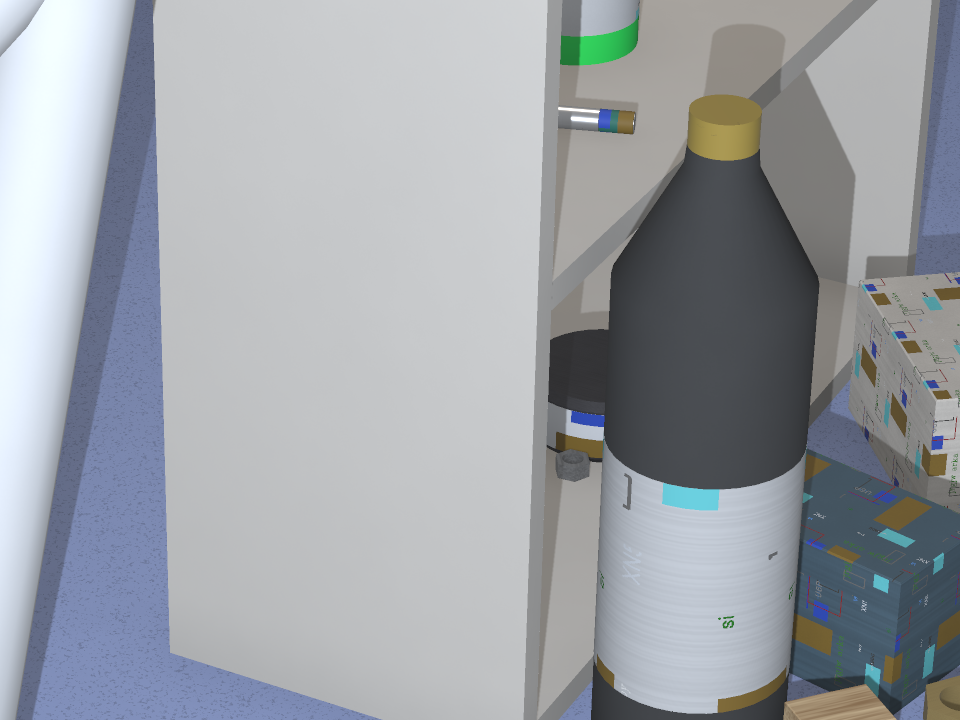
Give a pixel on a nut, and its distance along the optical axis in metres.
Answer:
(572, 465), 1.739 metres

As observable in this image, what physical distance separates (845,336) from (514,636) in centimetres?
42.2

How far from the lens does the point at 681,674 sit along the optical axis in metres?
1.513

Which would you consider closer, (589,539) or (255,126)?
(255,126)

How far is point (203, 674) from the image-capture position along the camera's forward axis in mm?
1611

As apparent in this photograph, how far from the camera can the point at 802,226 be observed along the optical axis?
1.931 metres

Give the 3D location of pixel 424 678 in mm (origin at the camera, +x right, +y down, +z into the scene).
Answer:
(-25, 143, 1560)

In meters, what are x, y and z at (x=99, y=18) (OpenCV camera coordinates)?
(-0.119, -0.107, 1.088)

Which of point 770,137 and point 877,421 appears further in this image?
point 770,137

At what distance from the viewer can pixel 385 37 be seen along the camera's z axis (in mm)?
1418

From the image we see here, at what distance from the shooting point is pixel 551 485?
5.703ft

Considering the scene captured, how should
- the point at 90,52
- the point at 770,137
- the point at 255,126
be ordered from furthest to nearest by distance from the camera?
the point at 770,137 > the point at 255,126 > the point at 90,52

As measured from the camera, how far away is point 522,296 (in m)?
1.443

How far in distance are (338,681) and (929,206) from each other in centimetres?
61.9

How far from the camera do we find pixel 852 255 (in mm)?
1924

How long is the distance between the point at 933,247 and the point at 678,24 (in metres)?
0.372

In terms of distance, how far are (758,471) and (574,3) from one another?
27.7cm

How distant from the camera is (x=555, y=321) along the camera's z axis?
1.888 metres
